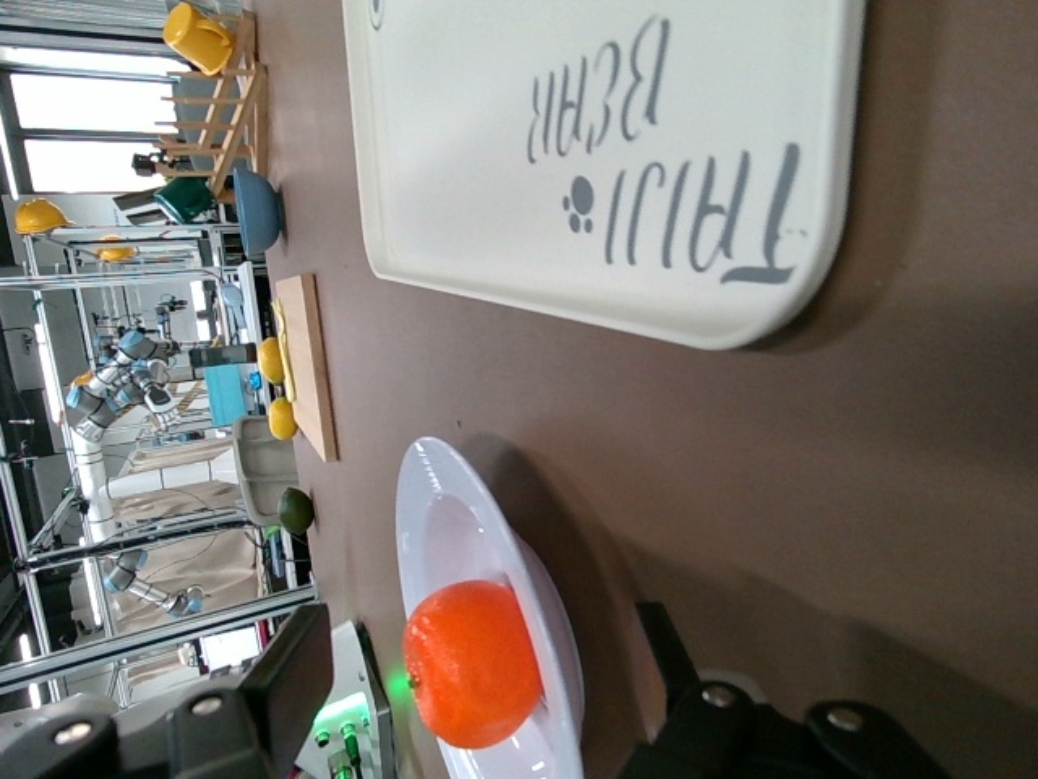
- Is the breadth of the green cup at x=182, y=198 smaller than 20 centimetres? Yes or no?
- Yes.
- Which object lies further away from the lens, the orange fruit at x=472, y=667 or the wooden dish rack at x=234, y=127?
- The farther one is the wooden dish rack.
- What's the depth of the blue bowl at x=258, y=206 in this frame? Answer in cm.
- Close to 94.1 centimetres.
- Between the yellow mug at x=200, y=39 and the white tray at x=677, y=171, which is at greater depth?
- Probably the yellow mug.
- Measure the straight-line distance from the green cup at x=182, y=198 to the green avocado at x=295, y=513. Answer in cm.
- It's about 58.6 centimetres.
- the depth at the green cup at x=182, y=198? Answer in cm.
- It's 105.2 centimetres away.
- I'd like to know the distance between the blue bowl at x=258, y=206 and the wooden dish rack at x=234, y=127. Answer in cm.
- About 14.8 centimetres.
